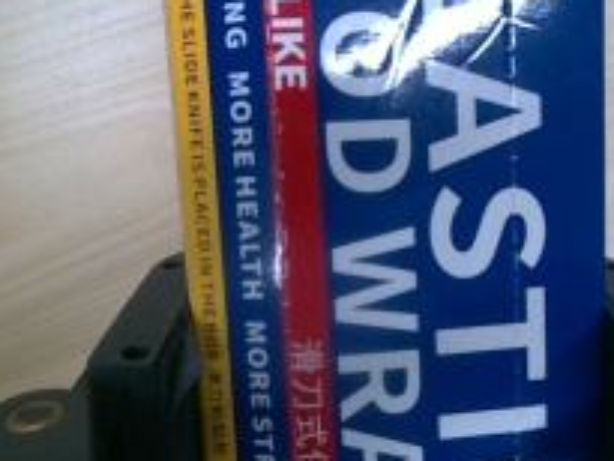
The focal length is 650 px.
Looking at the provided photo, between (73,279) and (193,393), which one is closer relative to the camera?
(193,393)

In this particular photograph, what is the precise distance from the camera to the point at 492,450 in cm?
8.2

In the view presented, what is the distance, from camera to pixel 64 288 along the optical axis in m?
0.234

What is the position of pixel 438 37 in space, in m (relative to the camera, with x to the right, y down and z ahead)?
(0.016, -0.023, 0.078)

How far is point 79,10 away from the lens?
0.726 feet

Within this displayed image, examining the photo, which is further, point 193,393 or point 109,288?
point 109,288

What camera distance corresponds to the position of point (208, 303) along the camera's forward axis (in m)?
0.081

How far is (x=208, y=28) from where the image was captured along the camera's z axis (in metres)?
0.078

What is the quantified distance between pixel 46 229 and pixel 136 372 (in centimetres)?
17.6

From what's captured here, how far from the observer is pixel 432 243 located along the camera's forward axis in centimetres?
8.1

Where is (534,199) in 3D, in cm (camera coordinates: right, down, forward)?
(2.9, -0.4, 8.1)

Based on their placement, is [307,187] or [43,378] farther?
[43,378]

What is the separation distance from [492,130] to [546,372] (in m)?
0.032

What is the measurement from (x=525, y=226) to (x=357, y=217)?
0.021 m

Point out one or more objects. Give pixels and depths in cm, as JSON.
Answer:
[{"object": "blue plastic wrap box", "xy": [405, 240], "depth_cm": 8.0}]

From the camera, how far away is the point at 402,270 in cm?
8.0

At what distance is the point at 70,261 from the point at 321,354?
0.176 metres

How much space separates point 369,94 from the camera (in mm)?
79
